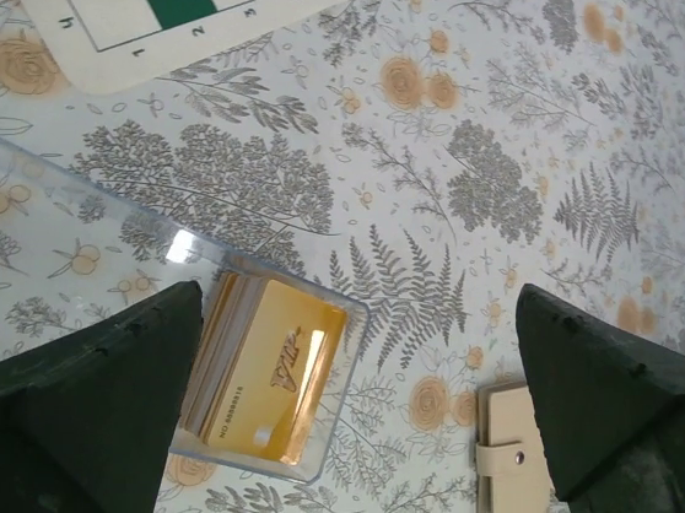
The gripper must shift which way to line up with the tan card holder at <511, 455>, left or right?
Right
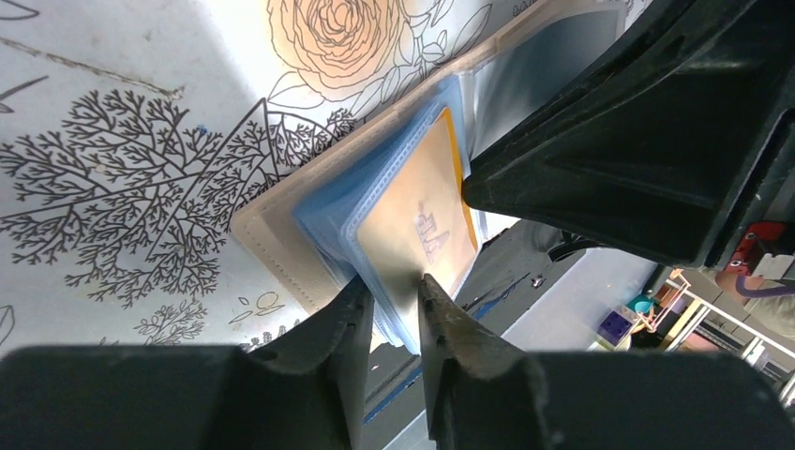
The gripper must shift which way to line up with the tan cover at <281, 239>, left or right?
Left
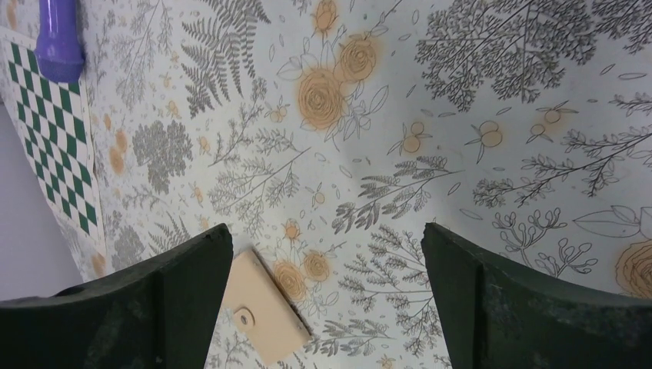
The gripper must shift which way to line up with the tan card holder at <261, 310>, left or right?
Left
